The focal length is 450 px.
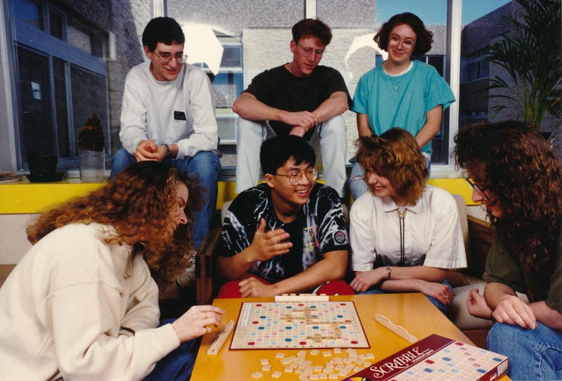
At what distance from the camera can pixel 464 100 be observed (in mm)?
3797

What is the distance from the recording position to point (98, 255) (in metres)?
1.20

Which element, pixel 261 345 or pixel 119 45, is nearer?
pixel 261 345

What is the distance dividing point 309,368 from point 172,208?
68 cm

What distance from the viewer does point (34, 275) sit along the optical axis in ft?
3.80

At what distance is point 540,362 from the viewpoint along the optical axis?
1263 mm

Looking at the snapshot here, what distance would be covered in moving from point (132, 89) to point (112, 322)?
2.05m

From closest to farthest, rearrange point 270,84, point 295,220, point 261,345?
point 261,345
point 295,220
point 270,84

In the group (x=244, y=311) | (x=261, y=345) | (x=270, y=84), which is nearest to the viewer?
(x=261, y=345)

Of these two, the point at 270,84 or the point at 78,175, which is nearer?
the point at 270,84

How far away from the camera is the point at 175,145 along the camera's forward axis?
2.69 meters

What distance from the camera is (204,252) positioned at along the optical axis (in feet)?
6.19

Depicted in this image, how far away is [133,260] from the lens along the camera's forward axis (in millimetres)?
1562

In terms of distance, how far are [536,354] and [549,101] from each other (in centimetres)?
257

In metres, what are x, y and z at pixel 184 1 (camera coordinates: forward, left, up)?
(3.74, 0.81, 1.58)

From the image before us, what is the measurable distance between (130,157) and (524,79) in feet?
9.48

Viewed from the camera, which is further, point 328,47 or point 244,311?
point 328,47

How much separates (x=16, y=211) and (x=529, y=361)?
3.20 metres

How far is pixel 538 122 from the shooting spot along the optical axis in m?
3.28

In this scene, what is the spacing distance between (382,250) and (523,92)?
6.83ft

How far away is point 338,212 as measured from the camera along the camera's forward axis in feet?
7.09

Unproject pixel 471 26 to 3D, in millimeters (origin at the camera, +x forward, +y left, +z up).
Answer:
(3744, -1593, 1377)

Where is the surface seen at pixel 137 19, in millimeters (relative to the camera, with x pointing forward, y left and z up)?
(3703, 1189, 1413)
